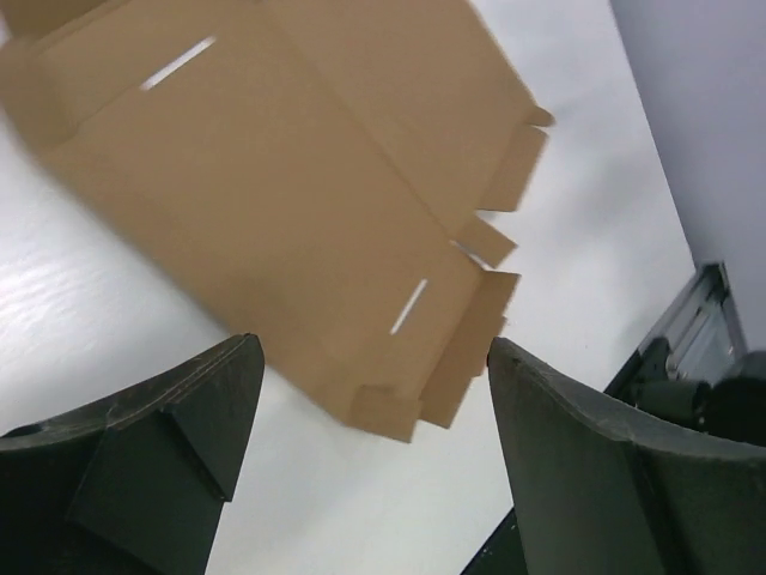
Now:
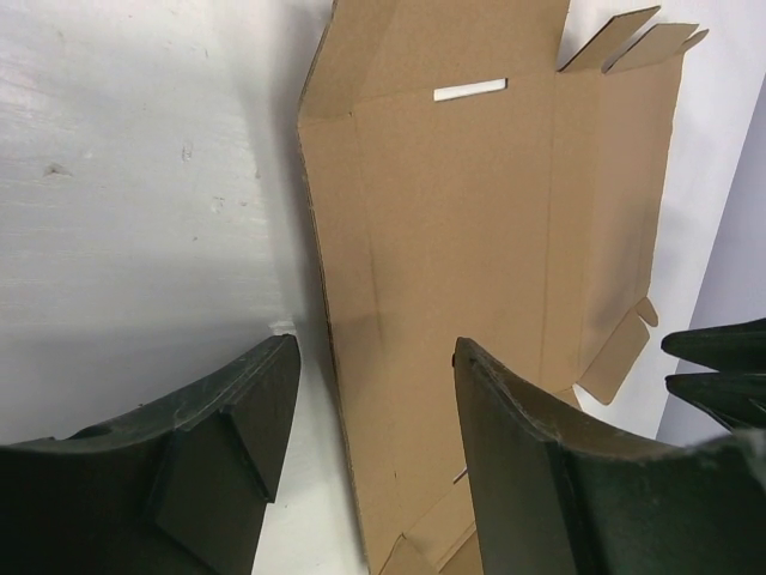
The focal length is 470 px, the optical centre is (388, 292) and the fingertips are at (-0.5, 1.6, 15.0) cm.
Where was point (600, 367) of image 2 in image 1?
[501, 186]
